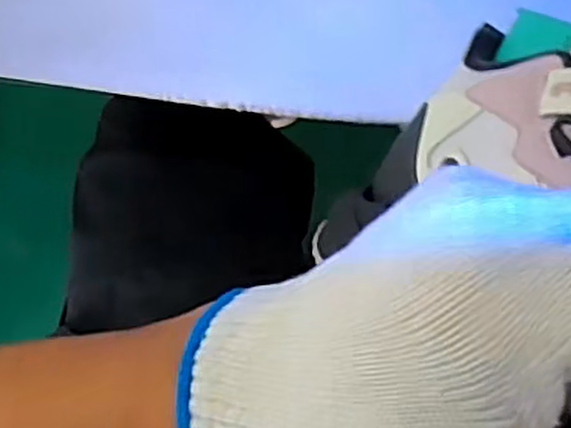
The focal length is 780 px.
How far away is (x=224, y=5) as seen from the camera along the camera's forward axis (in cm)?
39.3

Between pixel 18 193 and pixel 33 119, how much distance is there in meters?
0.109

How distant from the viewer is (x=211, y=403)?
23.1 centimetres

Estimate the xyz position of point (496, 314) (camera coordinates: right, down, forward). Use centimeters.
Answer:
(4.9, 2.2, 18.5)

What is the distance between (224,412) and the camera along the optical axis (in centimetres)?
22.9

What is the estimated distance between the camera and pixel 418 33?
1.272 feet

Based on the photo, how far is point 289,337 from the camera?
22.6 cm

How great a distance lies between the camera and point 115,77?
39.7 centimetres

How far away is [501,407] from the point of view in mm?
196

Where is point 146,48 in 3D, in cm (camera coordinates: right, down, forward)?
(-7.0, -8.6, 39.5)

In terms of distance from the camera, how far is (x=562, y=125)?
0.929 ft

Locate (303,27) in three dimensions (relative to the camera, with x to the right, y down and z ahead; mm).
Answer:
(10, -96, 391)

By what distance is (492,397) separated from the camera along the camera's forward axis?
7.65 inches
